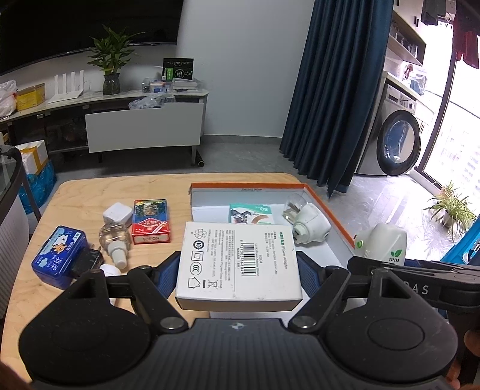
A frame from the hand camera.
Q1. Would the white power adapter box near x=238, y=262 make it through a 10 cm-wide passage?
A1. yes

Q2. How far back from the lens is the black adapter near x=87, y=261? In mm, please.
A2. 237 mm

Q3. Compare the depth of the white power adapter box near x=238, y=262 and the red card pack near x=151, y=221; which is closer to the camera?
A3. the white power adapter box

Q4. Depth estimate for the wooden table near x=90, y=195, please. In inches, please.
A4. 14.9 in

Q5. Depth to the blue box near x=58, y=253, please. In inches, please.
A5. 8.7 in

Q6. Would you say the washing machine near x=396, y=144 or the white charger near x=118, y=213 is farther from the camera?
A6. the washing machine

